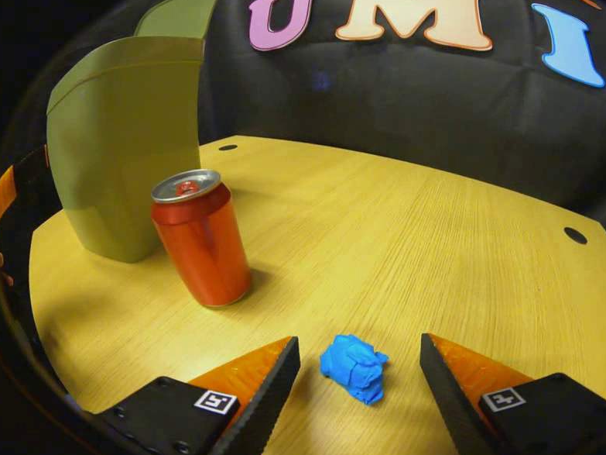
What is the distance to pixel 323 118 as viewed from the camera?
63.7cm

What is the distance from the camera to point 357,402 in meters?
0.122

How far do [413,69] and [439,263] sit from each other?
501 mm

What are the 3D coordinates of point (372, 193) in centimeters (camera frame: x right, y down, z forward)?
(11.9, -6.7, 41.0)

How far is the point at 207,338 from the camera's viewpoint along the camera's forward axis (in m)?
0.180

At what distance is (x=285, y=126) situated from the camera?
28.84 inches

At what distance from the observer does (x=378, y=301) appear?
20.5 cm

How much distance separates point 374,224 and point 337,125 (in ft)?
1.425

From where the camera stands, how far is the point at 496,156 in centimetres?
40.7

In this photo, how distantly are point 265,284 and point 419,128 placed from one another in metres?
0.518

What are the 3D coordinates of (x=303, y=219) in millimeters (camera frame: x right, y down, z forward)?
(1, -12, 345)

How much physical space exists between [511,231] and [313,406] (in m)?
0.377

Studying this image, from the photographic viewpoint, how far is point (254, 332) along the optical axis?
0.186 m

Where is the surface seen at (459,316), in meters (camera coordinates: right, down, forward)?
(0.134, 0.092, 0.172)

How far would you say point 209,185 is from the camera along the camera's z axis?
0.165m

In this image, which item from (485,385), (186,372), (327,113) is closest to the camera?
(485,385)

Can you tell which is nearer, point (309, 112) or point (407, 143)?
point (407, 143)

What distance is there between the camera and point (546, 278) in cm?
18.1

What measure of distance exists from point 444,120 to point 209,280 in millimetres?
566

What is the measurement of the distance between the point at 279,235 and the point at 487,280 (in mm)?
256

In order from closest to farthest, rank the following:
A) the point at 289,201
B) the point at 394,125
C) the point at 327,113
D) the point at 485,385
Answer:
the point at 485,385 → the point at 289,201 → the point at 394,125 → the point at 327,113

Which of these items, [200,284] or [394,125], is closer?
[200,284]

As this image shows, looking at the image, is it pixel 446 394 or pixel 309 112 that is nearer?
pixel 446 394
